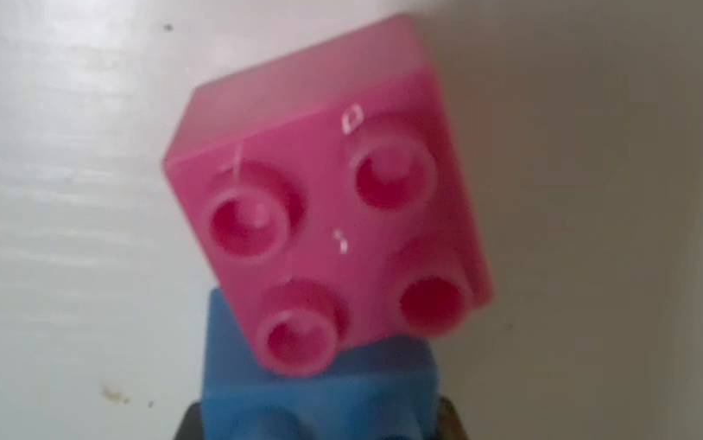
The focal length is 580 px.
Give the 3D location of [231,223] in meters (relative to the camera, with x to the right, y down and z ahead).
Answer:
(-0.014, 0.000, 0.068)

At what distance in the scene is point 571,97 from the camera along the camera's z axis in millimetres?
85

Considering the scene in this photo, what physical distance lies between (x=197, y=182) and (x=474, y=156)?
4.3cm

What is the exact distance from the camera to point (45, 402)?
108 mm

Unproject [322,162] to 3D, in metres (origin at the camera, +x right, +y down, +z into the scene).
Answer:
(-0.003, -0.006, 0.065)

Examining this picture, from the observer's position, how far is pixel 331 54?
72mm

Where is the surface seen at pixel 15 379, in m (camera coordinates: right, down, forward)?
(-0.060, 0.025, 0.104)

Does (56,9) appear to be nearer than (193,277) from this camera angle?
Yes

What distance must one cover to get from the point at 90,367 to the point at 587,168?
0.290 ft

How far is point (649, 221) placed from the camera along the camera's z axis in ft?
0.323

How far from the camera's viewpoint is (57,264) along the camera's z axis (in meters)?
0.092

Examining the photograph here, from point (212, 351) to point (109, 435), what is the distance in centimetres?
4.3

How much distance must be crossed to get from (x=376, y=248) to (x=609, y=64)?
4.2 cm

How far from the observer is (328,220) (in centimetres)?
6.8

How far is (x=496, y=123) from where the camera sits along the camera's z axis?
8.6cm

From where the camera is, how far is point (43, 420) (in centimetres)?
11.0

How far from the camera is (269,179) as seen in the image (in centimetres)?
6.5

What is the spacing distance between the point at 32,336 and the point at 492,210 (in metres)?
0.079

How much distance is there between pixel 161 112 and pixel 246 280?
2.6cm

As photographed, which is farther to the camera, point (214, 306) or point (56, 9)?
point (214, 306)
